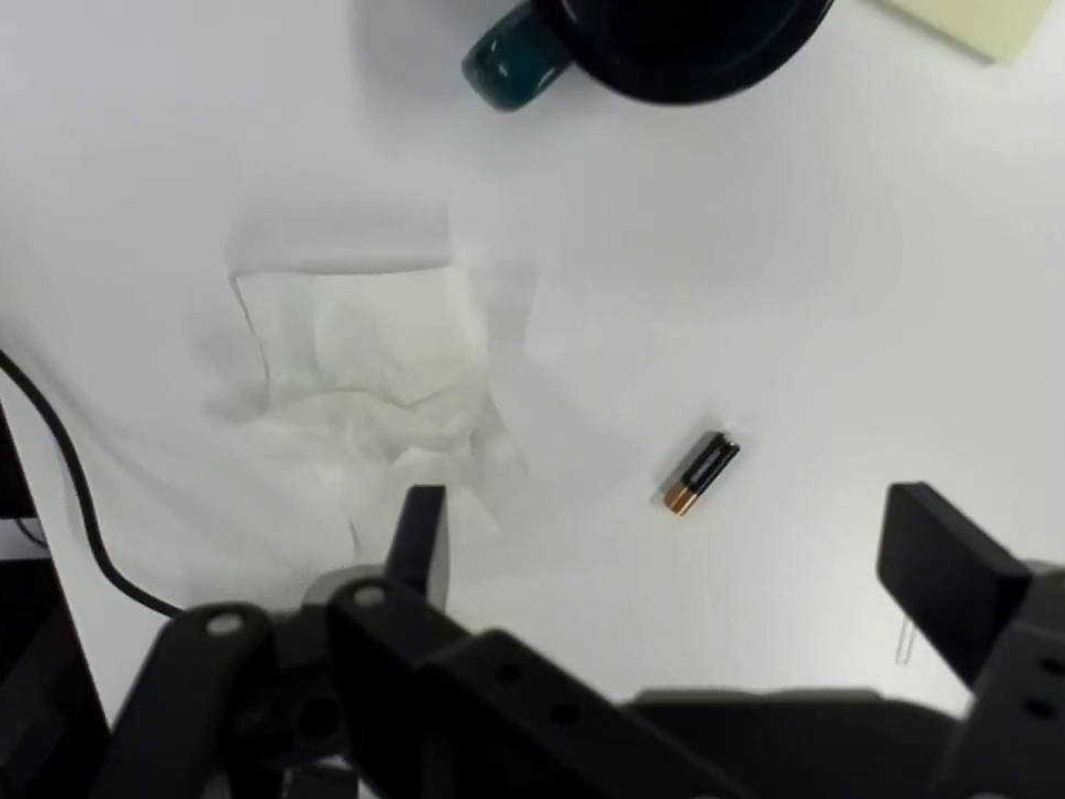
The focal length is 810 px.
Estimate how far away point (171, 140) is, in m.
0.353
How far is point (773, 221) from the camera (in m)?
0.382
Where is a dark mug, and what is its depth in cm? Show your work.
Location: (677, 51)
Edges: (467, 55), (791, 55)
Span in the image = 791 - 467 = 324 px
Real span ≈ 10.2 cm
Distance from the camera = focal length * real span / span in the image = 810 * 10.2 / 324 = 25.5 cm
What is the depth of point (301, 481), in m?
0.438
